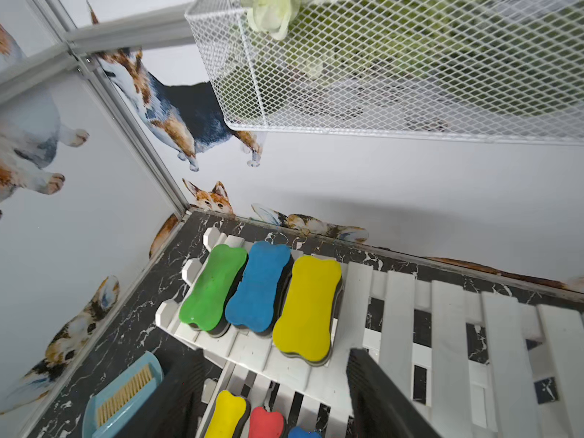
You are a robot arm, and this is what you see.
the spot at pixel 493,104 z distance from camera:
20.6 cm
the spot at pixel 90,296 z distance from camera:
54.6 cm
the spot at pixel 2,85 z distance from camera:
35.1 cm
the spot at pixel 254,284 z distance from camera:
19.4 cm
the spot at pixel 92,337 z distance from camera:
56.6 cm
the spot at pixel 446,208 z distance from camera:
43.7 cm
